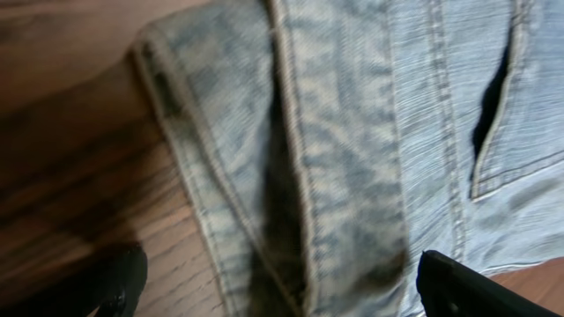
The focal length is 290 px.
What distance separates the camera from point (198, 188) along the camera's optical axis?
102mm

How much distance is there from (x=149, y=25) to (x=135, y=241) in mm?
70

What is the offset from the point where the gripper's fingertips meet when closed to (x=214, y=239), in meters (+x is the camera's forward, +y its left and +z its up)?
(0.013, 0.025, 0.003)

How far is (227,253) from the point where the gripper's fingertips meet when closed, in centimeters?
2.7

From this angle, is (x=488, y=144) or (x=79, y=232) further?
(x=488, y=144)

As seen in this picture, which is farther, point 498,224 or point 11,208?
point 498,224

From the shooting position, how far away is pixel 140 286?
0.094 meters

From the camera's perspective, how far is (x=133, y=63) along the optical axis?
3.37 inches

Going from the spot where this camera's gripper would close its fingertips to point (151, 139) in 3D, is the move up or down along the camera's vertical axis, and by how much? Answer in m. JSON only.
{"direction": "up", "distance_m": 0.040}

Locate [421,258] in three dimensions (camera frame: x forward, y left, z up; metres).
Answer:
(0.093, -0.045, -0.032)

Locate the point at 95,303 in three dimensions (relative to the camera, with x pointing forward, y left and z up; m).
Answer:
(0.071, 0.047, -0.036)

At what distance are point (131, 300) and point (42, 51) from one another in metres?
0.076

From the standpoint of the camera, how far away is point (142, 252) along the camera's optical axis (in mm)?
94

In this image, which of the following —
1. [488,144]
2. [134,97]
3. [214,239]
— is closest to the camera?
[134,97]

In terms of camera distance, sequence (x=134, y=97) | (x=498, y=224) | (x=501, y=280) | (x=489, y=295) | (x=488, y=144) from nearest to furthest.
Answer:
(x=489, y=295) → (x=134, y=97) → (x=488, y=144) → (x=498, y=224) → (x=501, y=280)

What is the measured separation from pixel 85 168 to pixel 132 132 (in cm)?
1.7

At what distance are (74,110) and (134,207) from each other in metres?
0.034

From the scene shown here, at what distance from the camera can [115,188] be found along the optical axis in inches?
3.54

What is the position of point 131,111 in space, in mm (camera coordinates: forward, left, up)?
(88, 47, 15)

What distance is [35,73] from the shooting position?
0.250 feet

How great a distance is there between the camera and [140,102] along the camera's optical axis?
88 mm

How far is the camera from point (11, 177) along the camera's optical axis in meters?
0.078

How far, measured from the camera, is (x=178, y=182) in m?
0.098

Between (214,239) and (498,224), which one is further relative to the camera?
(498,224)

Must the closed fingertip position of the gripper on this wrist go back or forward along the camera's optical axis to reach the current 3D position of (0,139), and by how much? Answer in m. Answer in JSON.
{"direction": "back", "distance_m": 0.019}

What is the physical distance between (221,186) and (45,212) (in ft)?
0.170
